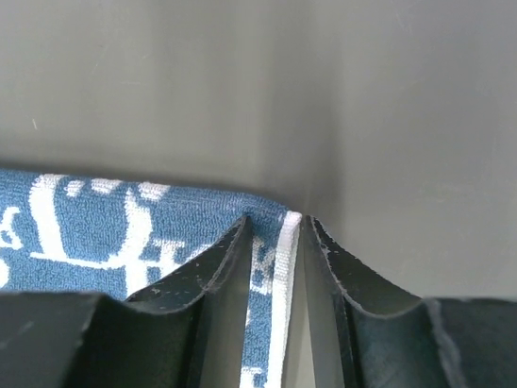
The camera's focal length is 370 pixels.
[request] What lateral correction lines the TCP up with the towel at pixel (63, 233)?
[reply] 90 mm left.
